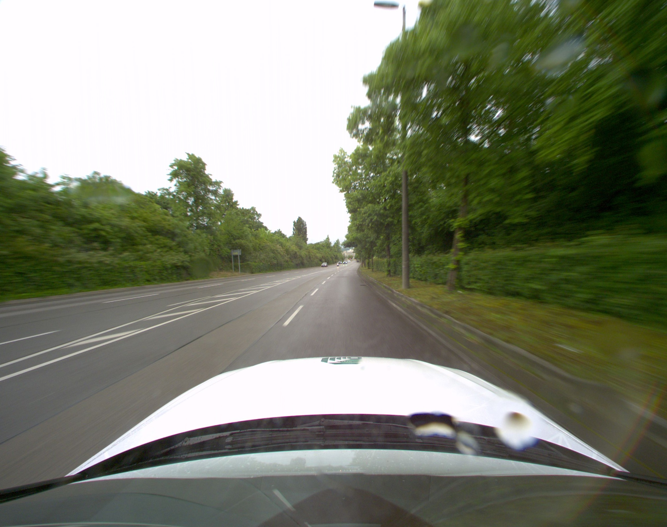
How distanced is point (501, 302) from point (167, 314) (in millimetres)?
9102

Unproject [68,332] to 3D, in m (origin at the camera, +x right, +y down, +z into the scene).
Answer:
(-5.93, 1.54, 5.49)

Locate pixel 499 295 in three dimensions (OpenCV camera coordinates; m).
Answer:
(4.03, 0.84, 6.26)

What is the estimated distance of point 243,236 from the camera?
34302 millimetres

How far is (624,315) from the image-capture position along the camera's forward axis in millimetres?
3554

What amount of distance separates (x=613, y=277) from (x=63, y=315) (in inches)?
503

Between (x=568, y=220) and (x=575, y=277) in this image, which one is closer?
(x=575, y=277)

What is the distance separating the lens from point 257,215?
66385 mm

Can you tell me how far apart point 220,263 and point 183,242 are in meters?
7.01

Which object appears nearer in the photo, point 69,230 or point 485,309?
point 485,309

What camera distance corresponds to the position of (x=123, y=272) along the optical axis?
1516 centimetres

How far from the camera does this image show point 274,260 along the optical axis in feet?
136

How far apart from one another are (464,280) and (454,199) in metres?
3.94

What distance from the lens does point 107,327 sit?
5903 mm

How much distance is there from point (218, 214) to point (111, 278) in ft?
55.0

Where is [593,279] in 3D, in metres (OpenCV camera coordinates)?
(3.99, 0.26, 3.91)

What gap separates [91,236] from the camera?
47.3ft

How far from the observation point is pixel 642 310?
11.1ft

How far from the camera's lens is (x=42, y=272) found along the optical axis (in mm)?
11342

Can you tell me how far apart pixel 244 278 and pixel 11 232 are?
48.7 ft

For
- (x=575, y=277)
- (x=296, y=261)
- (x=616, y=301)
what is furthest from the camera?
(x=296, y=261)

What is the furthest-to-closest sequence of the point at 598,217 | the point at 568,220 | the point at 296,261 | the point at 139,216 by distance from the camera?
the point at 296,261, the point at 139,216, the point at 568,220, the point at 598,217

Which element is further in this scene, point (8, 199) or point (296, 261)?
point (296, 261)
